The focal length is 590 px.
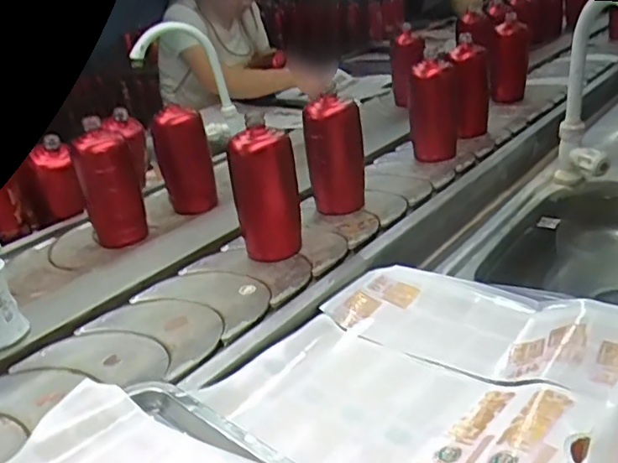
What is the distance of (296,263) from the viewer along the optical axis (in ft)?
2.58

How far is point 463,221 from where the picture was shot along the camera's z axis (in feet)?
3.11

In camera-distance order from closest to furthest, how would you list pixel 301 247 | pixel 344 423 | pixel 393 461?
pixel 393 461, pixel 344 423, pixel 301 247

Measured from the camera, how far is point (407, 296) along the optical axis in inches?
26.69

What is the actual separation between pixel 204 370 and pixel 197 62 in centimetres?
146.1

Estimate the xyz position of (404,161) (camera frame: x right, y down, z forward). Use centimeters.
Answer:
(18.2, -13.4, 113.2)

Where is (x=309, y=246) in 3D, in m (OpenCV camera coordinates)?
(0.001, 0.021, 0.834)

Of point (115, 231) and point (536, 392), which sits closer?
point (536, 392)

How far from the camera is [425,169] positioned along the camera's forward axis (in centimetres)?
108.4

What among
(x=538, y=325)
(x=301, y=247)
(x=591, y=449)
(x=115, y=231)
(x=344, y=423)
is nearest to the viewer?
(x=591, y=449)

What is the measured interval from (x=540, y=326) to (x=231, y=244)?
1.440 ft

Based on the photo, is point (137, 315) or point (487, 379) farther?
point (137, 315)

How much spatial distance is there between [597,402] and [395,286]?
0.28 m

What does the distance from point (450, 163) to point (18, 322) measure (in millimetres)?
760

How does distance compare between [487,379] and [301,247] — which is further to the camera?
[301,247]

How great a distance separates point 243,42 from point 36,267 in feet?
4.40

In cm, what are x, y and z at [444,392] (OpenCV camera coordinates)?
(12.1, 14.5, 53.2)

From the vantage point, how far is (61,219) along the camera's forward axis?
3.402 ft

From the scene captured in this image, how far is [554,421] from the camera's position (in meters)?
0.44

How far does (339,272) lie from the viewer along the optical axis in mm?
733

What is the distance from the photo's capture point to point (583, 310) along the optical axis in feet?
1.88

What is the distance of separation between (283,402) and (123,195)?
468mm

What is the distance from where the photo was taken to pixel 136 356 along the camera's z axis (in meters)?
0.64
